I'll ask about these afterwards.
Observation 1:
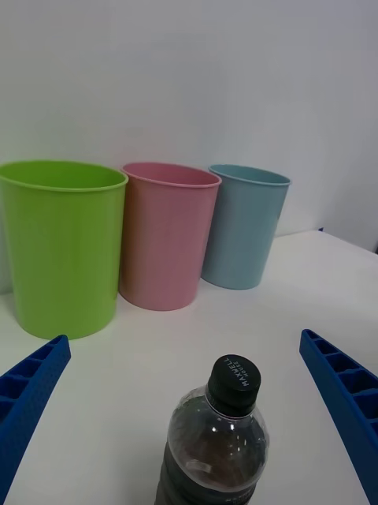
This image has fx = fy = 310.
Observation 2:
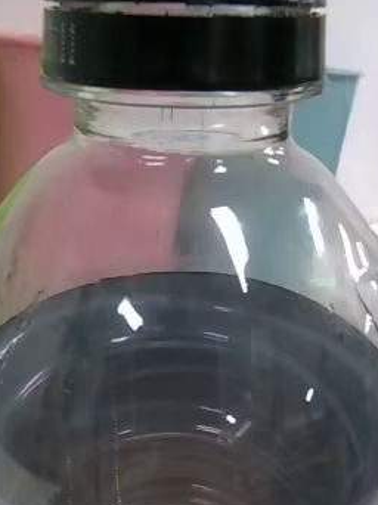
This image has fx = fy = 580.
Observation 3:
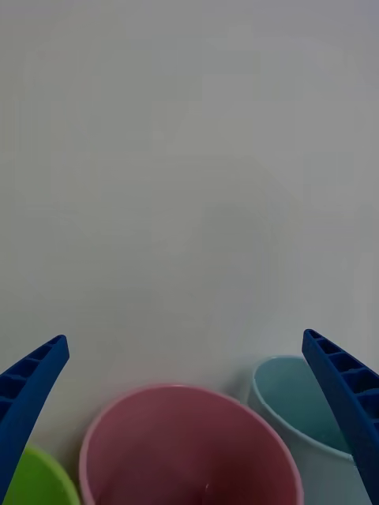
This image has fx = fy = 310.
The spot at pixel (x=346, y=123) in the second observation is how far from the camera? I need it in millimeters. 507 mm
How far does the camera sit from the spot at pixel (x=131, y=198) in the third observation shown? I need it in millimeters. 251 mm
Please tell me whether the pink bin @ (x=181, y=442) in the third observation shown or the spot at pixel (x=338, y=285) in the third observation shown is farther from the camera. The spot at pixel (x=338, y=285) in the third observation shown
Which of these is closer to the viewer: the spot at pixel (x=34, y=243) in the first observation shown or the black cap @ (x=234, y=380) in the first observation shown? The black cap @ (x=234, y=380) in the first observation shown
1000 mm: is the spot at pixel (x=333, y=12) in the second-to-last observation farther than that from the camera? Nope
